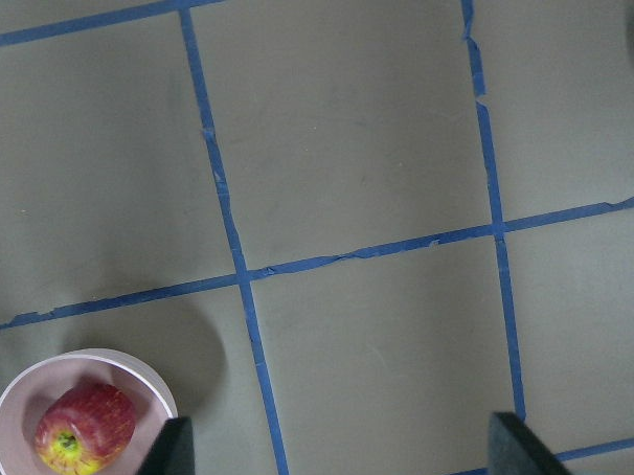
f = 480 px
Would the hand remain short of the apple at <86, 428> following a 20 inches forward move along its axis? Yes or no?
no
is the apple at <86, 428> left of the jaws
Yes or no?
yes
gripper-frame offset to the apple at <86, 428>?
left 7.2 inches / down 4.1 inches / forward 8.5 inches
